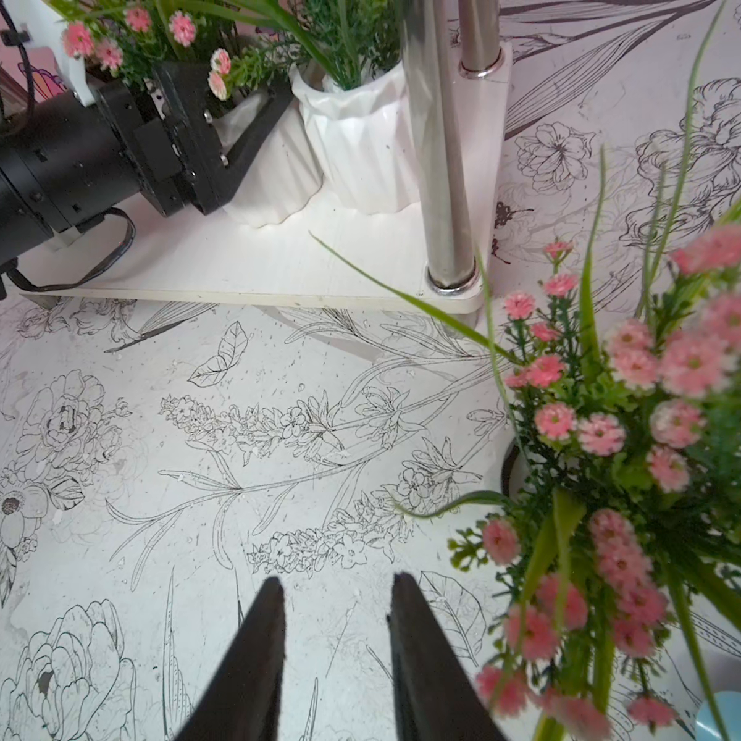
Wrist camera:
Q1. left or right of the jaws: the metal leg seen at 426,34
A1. right

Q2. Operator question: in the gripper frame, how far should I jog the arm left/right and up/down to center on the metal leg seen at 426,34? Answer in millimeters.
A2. right: 27 mm and up: 115 mm

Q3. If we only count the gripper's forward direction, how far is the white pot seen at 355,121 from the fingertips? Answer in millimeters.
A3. 192 mm

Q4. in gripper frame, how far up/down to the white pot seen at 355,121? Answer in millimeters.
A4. up: 96 mm

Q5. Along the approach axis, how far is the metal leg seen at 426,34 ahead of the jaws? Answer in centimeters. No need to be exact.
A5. 10 cm

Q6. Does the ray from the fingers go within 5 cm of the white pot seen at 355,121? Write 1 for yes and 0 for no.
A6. 0

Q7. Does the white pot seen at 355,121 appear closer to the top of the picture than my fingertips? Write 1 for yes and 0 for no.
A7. 1

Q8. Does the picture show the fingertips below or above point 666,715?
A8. above

